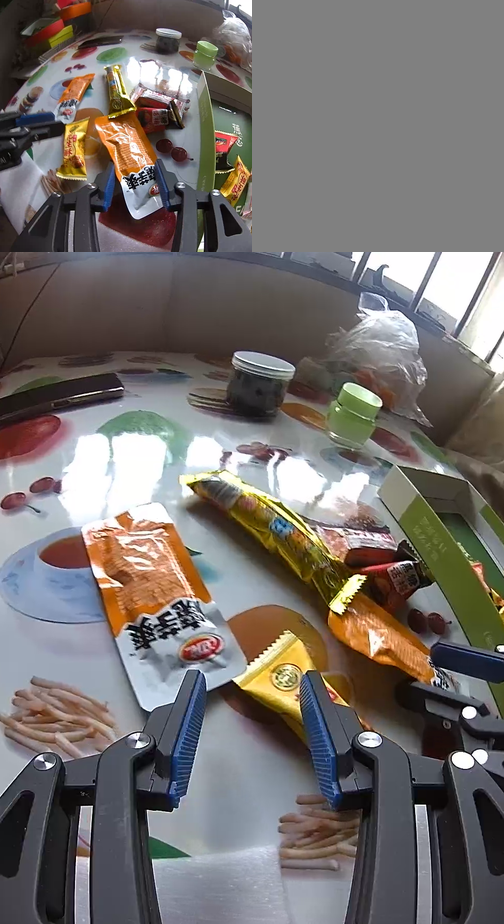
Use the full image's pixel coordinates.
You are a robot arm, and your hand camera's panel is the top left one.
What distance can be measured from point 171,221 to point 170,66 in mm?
271

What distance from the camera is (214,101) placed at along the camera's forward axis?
16.0 cm

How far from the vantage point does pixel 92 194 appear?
0.227 ft

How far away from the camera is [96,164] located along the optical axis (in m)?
0.132

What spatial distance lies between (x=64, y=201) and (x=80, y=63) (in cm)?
30.9

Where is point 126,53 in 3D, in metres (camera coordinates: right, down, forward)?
(-0.001, -0.187, 0.269)

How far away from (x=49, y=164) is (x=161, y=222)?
0.160 metres

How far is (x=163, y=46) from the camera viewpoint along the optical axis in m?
0.259

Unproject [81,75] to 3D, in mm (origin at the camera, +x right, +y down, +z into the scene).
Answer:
(-98, -110, 233)

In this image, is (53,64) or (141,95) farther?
(53,64)

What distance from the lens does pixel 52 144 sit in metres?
0.152

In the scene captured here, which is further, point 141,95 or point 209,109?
point 141,95

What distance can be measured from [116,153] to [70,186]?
74mm

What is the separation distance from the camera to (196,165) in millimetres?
116

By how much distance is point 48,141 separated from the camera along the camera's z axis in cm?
15.7

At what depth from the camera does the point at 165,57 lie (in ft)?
0.815

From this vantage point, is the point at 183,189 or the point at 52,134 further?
the point at 52,134

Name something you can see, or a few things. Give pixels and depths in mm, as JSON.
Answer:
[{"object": "orange snack pouch", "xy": [129, 153], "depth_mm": 121}, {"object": "green box", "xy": [206, 124], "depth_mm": 122}]
